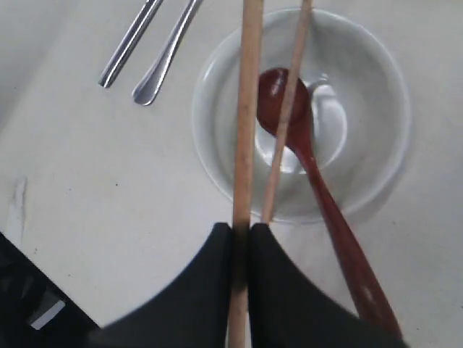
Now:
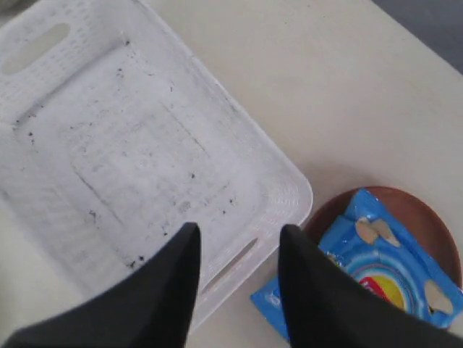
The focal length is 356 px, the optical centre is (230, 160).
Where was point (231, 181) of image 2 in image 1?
out of view
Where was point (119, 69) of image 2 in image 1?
out of view
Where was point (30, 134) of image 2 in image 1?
out of view
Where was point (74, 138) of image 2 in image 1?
out of view
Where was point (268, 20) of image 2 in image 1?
out of view
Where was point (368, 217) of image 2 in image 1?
out of view
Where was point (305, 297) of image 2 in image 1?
on the gripper
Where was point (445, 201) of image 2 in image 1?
out of view
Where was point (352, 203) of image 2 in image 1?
out of view
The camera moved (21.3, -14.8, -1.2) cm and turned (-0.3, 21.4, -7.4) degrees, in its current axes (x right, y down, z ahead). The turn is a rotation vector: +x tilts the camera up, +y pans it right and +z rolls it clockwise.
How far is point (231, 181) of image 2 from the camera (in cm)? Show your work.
In image 1: out of view, so can't triangulate
Depth ≈ 31.1 cm
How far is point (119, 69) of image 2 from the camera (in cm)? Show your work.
In image 1: out of view, so can't triangulate
Depth ≈ 31.0 cm
